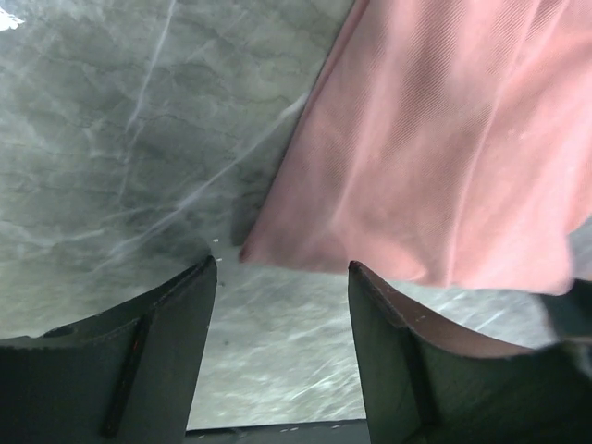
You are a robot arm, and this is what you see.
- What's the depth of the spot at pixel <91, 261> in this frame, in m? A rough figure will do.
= 0.13
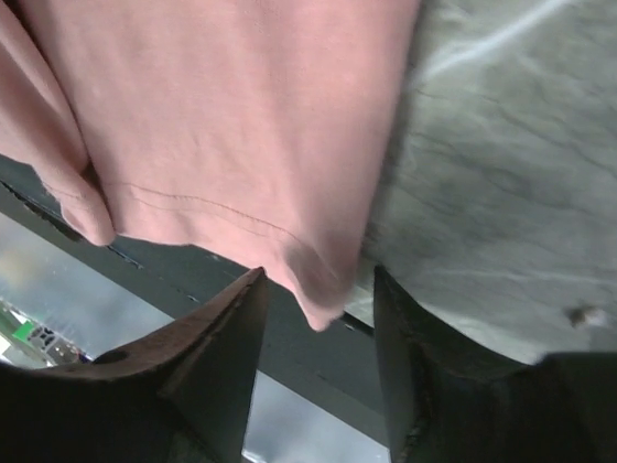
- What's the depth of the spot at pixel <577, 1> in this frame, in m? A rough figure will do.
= 0.07
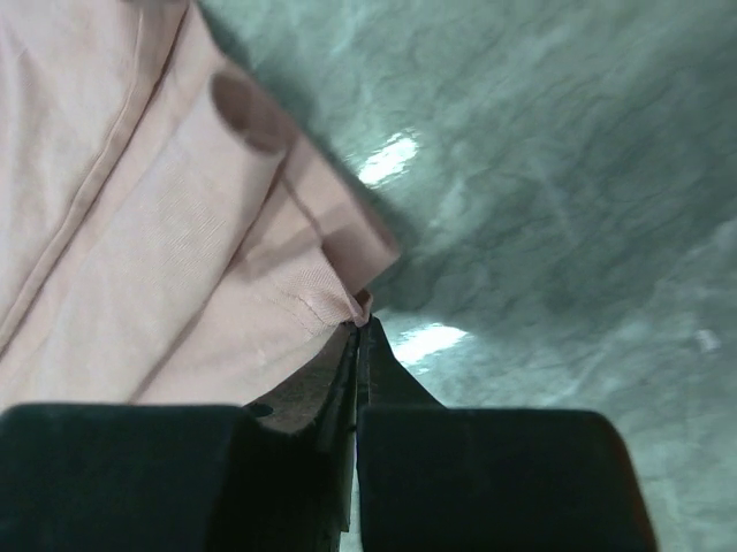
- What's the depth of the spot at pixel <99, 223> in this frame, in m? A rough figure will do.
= 0.18
